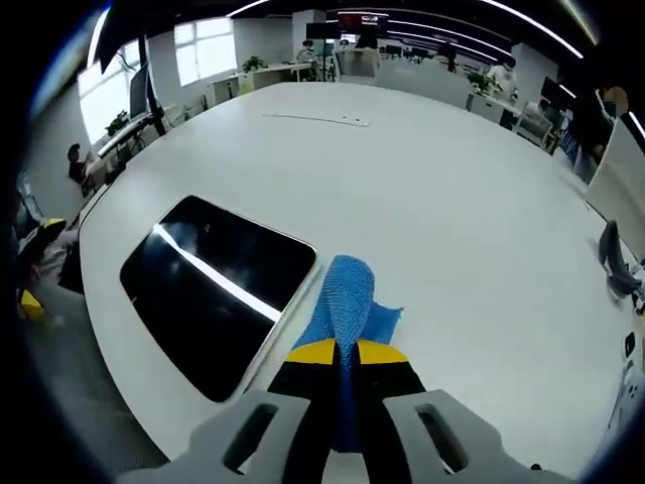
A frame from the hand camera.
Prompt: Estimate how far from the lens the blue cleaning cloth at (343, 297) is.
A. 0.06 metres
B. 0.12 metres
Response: B.

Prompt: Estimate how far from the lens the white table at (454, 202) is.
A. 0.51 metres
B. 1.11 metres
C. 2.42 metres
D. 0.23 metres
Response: D.

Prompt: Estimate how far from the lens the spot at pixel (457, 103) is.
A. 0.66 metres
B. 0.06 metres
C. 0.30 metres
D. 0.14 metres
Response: A.

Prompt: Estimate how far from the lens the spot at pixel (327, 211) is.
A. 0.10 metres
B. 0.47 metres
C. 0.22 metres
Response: C.

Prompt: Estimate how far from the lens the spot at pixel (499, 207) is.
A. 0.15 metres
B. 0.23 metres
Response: B.

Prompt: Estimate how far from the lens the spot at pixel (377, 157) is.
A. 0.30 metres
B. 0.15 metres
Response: A.

